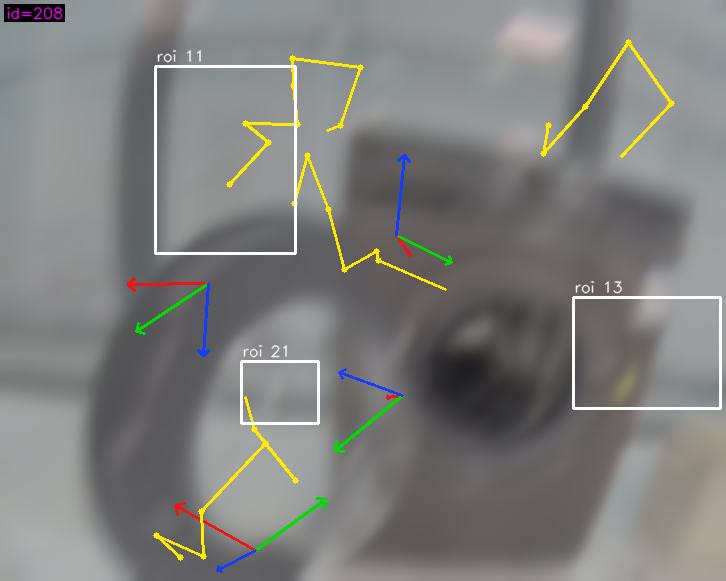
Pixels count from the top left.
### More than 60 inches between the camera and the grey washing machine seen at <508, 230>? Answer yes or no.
no

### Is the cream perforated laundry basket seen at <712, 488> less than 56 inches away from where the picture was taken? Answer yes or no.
yes

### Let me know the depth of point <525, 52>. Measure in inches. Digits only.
49

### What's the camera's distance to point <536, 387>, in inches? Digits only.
30

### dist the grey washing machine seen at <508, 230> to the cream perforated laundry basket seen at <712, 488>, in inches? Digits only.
30

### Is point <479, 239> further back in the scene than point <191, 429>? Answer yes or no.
yes

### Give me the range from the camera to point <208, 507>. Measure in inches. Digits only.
12

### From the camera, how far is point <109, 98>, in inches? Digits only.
51

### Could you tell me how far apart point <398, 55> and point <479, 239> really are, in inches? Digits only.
39

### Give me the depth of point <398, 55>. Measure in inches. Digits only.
50

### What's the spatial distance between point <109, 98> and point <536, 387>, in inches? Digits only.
65

